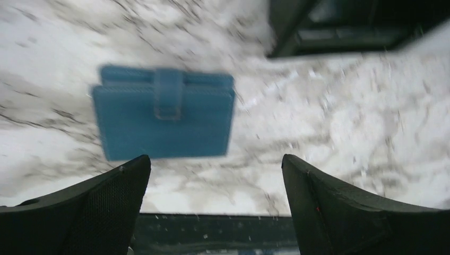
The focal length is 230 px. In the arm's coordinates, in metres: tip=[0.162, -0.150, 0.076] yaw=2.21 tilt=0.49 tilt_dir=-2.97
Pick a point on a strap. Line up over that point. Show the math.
Strap: pixel (169, 85)
Where the gripper would land: (204, 129)
Gap right in the picture: about -0.025 m
Gap up in the picture: about 0.040 m
Picture right, in the arm's axes = (cos(yaw), sin(yaw)) = (cos(2.21), sin(2.21)) = (-0.597, 0.803)
Picture up, in the arm's axes = (-sin(yaw), cos(yaw)) = (-0.803, -0.597)
Move = gap right * picture right + gap up * picture up = -0.025 * (-0.597, 0.803) + 0.040 * (-0.803, -0.597) = (-0.017, -0.044) m
New position = tip + move = (0.162, -0.150) + (-0.017, -0.044) = (0.145, -0.194) m
Distance to move = sqrt((-0.017)^2 + (-0.044)^2) = 0.047 m
Lined up to begin with (within 0.02 m)? 0.047 >= 0.02, so no
